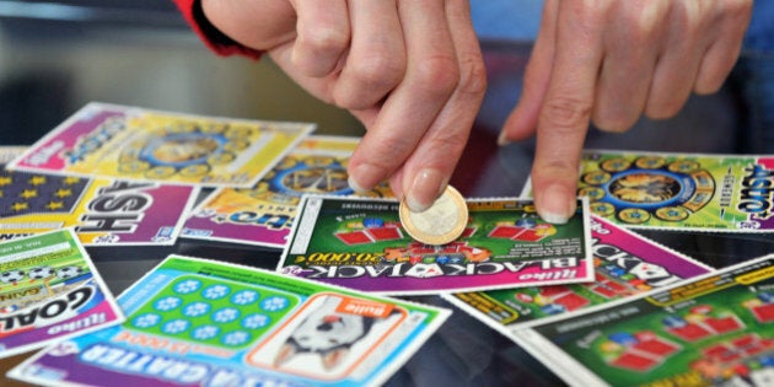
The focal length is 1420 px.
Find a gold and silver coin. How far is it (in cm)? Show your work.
Location: (437, 219)
Opposite edges: (404, 229), (467, 209)
Size in pixels = √((467 − 404)² + (229 − 209)²) = 66 px
Real size ≈ 2.3 cm
Distance from the camera = focal length × real size ÷ size in pixels = 1420 × 2.3 ÷ 66 = 49.5 cm
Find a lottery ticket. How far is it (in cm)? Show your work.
Location: (435, 268)
Opposite edges: (288, 246), (590, 251)
Size in pixels = √((590 − 288)² + (251 − 246)²) = 302 px
Real size ≈ 10.2 cm
Distance from the camera = focal length × real size ÷ size in pixels = 1420 × 10.2 ÷ 302 = 48.0 cm
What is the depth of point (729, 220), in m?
0.49
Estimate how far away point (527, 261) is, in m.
0.47
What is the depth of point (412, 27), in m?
0.47
